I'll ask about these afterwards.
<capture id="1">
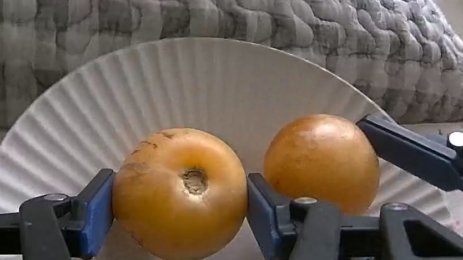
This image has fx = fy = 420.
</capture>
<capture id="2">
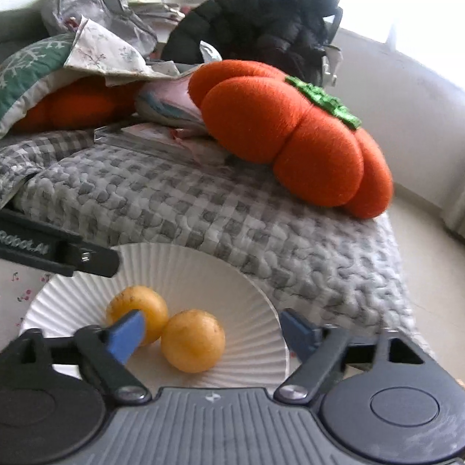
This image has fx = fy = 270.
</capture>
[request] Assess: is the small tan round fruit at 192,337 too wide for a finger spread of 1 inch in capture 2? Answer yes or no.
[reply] Yes.
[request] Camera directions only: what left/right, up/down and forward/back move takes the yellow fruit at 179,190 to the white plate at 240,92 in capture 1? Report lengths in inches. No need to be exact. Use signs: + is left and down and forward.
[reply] -1, -1, 3
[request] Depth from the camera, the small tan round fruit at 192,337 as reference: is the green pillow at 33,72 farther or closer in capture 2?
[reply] farther
